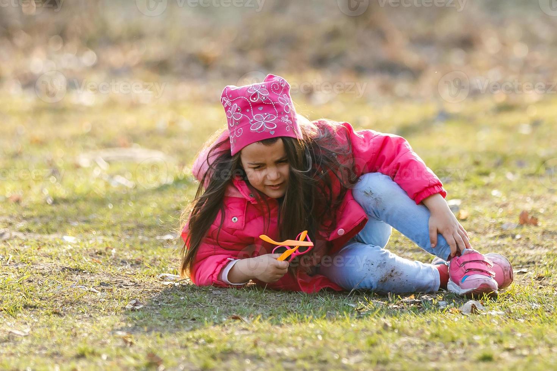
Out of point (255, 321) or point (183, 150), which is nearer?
point (255, 321)

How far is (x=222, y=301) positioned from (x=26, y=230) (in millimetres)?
2948

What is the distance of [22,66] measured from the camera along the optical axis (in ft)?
65.2

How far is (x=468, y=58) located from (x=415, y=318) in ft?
60.4

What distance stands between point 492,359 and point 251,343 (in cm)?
92

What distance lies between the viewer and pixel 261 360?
448 centimetres

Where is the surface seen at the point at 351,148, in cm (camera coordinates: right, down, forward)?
(37, -19, 632)

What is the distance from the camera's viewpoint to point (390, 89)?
65.0ft

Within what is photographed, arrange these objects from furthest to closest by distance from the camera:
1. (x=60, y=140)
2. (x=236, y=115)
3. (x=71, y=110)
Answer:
(x=71, y=110), (x=60, y=140), (x=236, y=115)

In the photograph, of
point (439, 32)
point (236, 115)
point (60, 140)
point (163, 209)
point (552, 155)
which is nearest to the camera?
point (236, 115)

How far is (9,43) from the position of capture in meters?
21.2

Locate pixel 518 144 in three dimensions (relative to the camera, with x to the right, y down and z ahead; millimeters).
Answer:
(2563, -442, 13234)

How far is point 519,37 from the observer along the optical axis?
86.9 feet

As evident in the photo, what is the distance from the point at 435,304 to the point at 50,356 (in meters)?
1.94

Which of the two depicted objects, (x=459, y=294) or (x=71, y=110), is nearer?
(x=459, y=294)

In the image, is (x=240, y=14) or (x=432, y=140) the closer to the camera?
(x=432, y=140)

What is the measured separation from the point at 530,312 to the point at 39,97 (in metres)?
13.6

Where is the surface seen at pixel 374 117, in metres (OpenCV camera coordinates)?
(1.26, -0.90, 16.39)

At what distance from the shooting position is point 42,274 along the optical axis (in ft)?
21.8

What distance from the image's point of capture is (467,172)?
11.3m

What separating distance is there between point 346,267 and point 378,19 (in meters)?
17.0

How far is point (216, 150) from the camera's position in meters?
6.34

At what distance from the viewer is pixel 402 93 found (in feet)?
64.0
